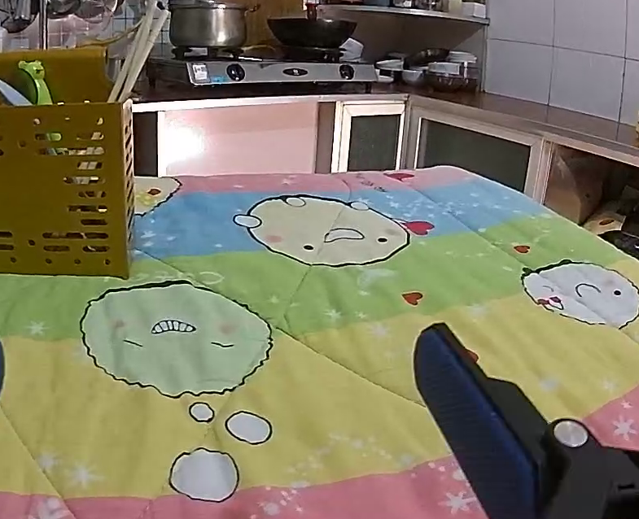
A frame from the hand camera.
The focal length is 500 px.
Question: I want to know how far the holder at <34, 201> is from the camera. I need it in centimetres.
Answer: 31.2cm

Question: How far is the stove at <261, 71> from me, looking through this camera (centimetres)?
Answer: 137.1cm

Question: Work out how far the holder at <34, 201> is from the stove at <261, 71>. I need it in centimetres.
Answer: 117.4cm

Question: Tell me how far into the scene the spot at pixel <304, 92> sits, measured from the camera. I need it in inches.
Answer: 56.5in

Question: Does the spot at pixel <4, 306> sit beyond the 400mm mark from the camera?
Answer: No

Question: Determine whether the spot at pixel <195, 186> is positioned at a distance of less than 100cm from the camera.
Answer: Yes

